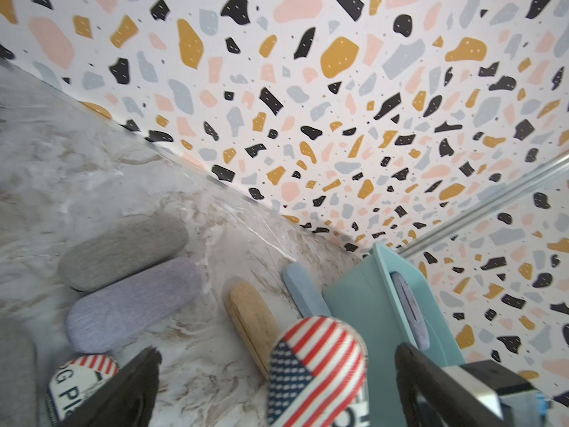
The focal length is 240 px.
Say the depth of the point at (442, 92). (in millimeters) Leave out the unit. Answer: 494
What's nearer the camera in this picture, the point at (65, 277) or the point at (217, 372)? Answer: point at (65, 277)
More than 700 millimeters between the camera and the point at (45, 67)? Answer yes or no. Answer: no
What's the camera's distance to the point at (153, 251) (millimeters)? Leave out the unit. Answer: 318
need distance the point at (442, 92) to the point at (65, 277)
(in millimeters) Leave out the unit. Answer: 664
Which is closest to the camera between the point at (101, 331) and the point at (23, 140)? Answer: point at (101, 331)
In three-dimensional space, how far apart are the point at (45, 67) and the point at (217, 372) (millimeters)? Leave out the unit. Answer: 525
